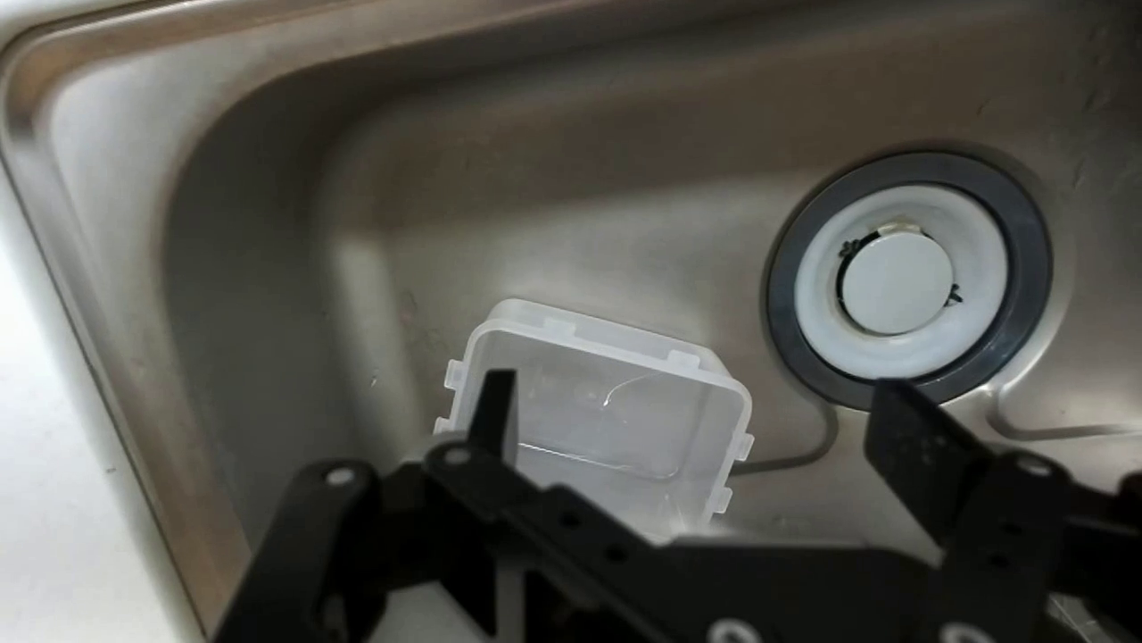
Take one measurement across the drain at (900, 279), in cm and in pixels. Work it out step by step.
Real span ≈ 19.0 cm
Endpoints: (766, 292), (1050, 265)
Apparent span = √((1050 − 766)² + (292 − 265)²) = 285 px
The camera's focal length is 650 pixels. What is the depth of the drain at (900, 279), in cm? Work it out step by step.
Distance = focal length × real span ÷ apparent span = 650 × 19.0 ÷ 285 = 43.3 cm
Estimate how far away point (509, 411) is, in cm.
13.6
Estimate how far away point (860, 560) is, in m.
0.094
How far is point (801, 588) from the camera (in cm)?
8.8
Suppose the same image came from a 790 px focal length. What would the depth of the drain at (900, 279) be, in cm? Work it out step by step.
Distance = focal length × real span ÷ apparent span = 790 × 19.0 ÷ 285 = 52.7 cm
